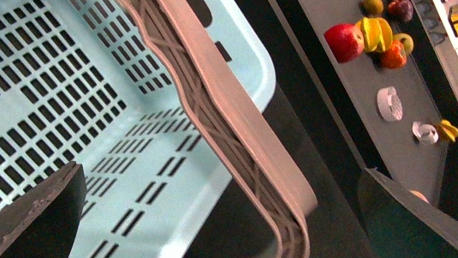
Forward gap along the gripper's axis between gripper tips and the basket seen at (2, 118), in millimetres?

225 millimetres along the approach axis.

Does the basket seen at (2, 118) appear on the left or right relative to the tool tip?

Easy: left.

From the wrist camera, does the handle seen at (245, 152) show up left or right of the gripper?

right

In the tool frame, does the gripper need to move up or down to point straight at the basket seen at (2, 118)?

It's down in the gripper's frame.

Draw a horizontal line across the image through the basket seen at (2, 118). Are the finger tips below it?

Yes.

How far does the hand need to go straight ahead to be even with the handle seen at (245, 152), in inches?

I'd say 0.9 inches.

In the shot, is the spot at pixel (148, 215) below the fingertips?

Yes.

